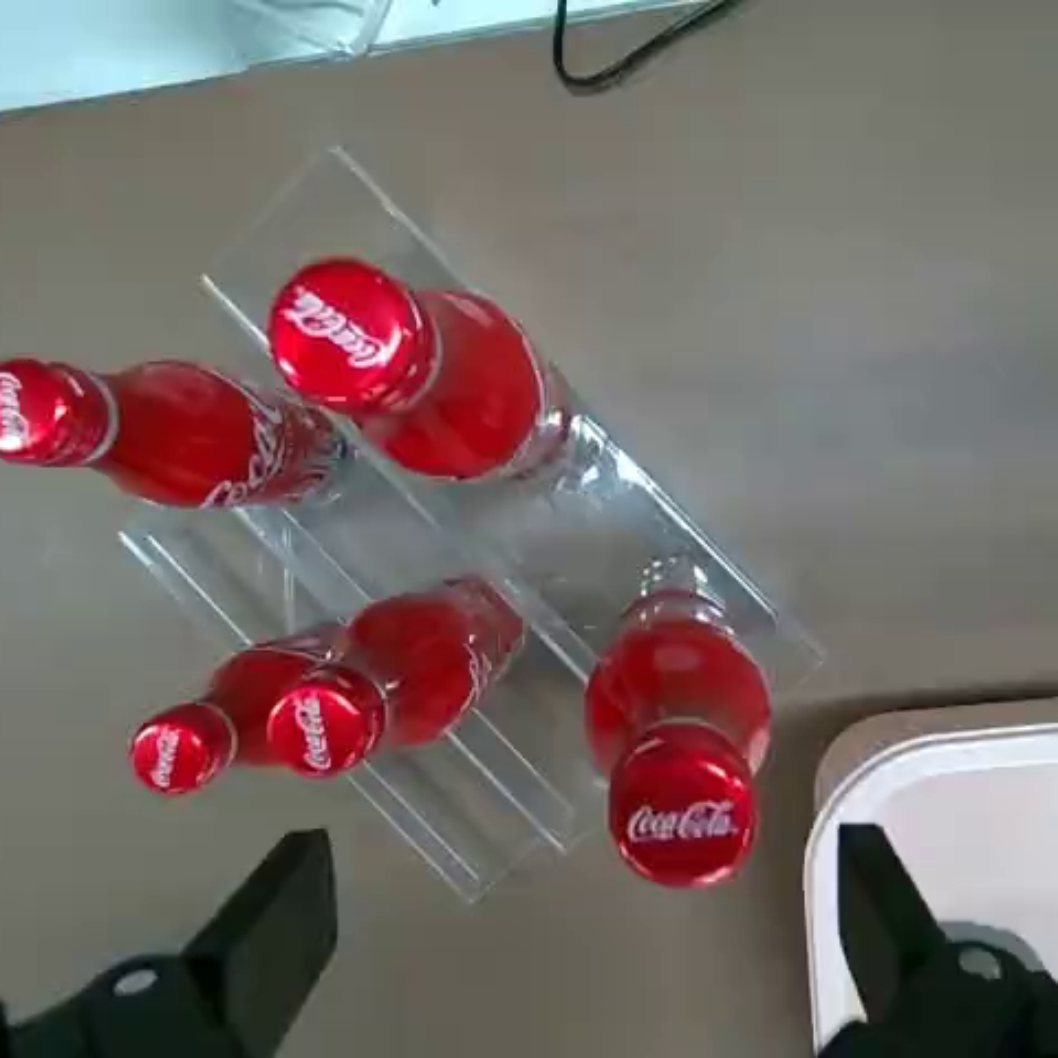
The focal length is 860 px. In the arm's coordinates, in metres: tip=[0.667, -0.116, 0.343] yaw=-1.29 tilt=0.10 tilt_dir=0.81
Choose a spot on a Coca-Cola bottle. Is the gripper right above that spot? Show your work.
Coca-Cola bottle: pixel (677, 737)
Going straight down, the gripper lands at: (596, 821)
Error right in the image ≈ 0.016 m
Error up in the image ≈ 0.014 m
Image right, in the arm's axes = (cos(yaw), sin(yaw)) = (cos(-1.29), sin(-1.29)) = (0.277, -0.961)
Image up, in the arm's axes = (-sin(yaw), cos(yaw)) = (0.961, 0.277)
Move = error right × image right + error up × image up = 0.016 × (0.277, -0.961) + 0.014 × (0.961, 0.277) = (0.018, -0.011) m
Goal = tip + move = (0.667, -0.116) + (0.018, -0.011) = (0.685, -0.127) m
Distance to move = √(0.018² + (-0.011)²) = 0.021 m
Lined up (within 0.02 m)? 0.021 ≥ 0.02, so no
